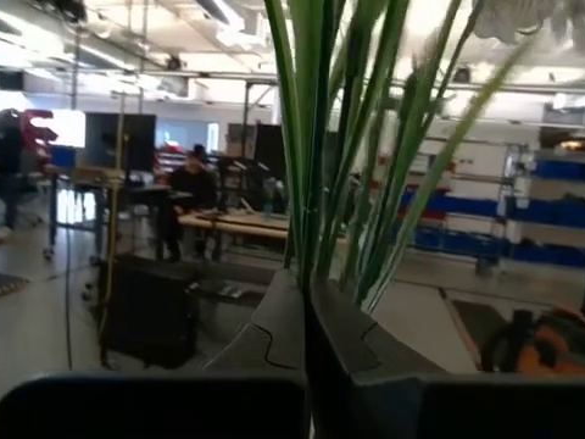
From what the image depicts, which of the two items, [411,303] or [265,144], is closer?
[265,144]

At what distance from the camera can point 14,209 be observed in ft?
14.25

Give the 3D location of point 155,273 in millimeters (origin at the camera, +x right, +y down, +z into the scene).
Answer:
(-833, 329, 2343)

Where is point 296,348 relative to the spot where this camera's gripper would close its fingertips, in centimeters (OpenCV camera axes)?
(-0.2, 0.2, -4.3)

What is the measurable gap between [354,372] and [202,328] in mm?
2941

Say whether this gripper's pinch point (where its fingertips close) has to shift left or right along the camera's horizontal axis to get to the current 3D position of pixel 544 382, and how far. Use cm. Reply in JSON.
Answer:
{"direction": "right", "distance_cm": 2.0}

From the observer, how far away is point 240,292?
297.2 cm

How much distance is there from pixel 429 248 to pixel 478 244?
0.59m

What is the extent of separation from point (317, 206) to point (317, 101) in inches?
1.19

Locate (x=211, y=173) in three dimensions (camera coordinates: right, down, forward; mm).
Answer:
(-713, -399, 3428)

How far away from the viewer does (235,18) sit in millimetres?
4693

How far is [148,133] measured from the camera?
293.4 cm

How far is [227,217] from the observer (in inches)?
111.29

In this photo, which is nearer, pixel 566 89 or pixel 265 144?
pixel 265 144

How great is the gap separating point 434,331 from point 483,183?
2637mm

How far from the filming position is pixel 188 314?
2.33 meters

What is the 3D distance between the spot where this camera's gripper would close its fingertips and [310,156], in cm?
3.8

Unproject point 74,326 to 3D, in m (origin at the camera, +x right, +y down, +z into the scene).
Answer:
(-1.561, 0.765, 2.713)

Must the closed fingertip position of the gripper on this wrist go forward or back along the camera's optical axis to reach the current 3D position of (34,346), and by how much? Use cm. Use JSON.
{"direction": "forward", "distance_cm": 227.2}

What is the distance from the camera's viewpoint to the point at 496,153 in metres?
5.31

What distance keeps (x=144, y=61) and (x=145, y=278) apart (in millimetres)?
4186

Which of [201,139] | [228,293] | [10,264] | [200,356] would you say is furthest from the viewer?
[201,139]

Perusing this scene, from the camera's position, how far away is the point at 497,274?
5.22 m

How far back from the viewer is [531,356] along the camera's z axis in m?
2.37

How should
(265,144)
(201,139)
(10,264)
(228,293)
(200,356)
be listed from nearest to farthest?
(200,356) → (228,293) → (265,144) → (10,264) → (201,139)

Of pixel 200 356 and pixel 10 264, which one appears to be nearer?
pixel 200 356

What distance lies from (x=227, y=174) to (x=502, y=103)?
4.17 meters
